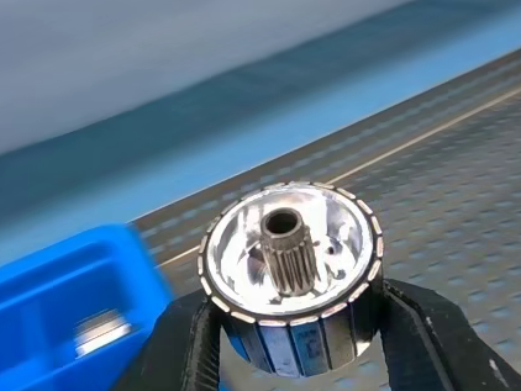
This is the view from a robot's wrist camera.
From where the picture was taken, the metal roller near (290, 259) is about 9 cm away.
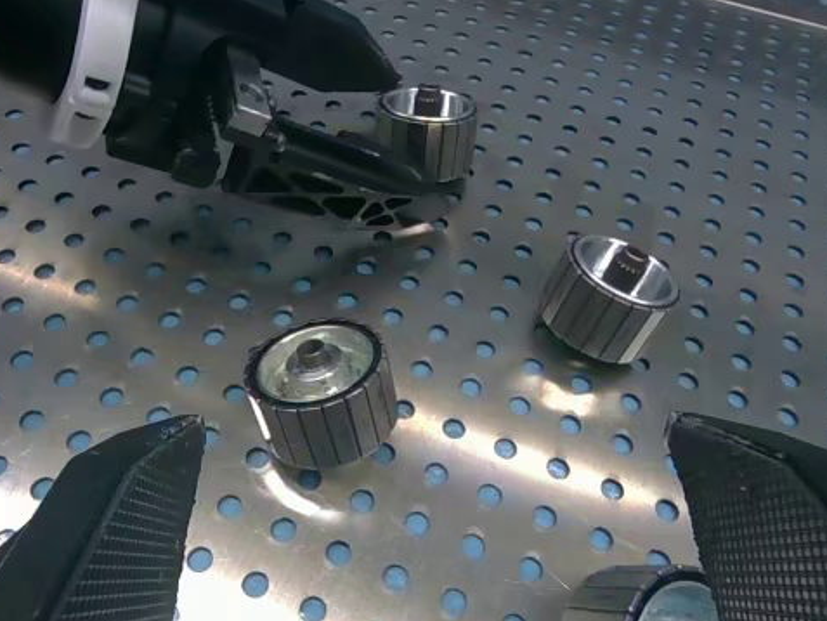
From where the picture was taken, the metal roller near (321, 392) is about 19 cm away.
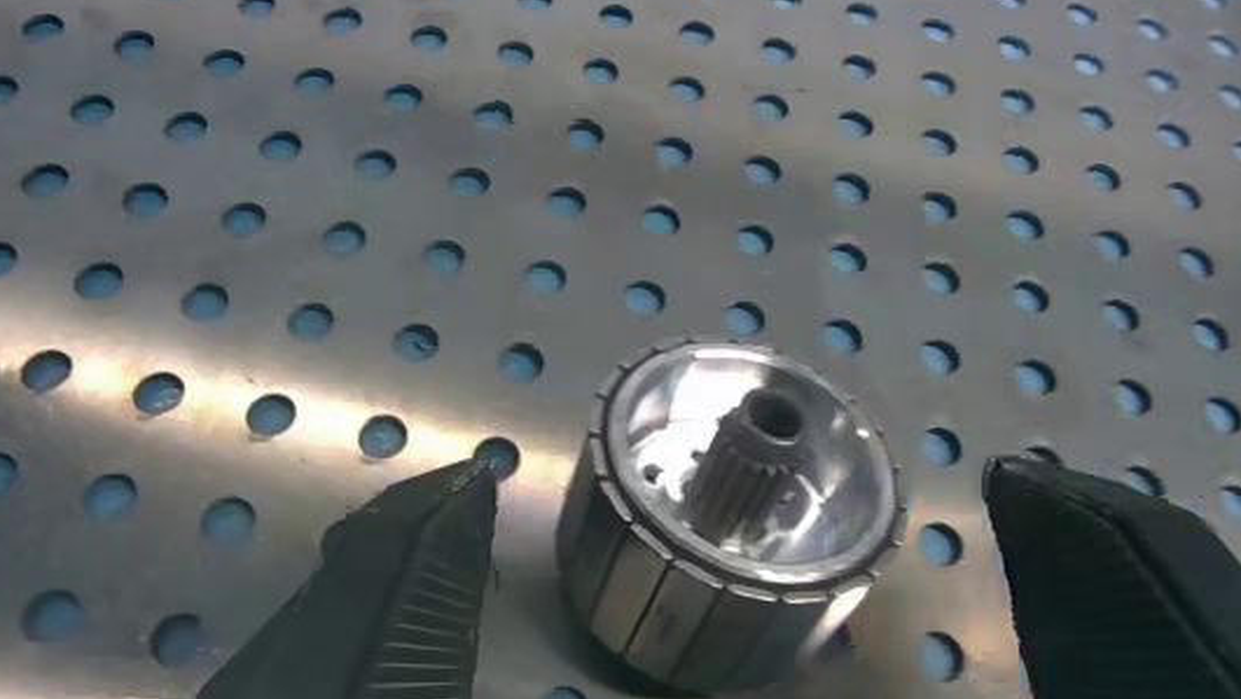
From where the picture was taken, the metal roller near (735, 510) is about 9 cm away.
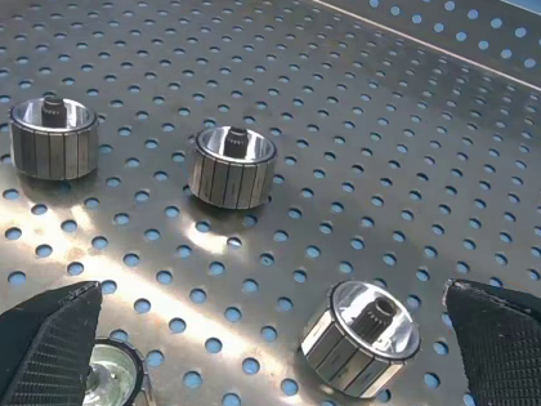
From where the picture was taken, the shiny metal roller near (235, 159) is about 22 cm away.
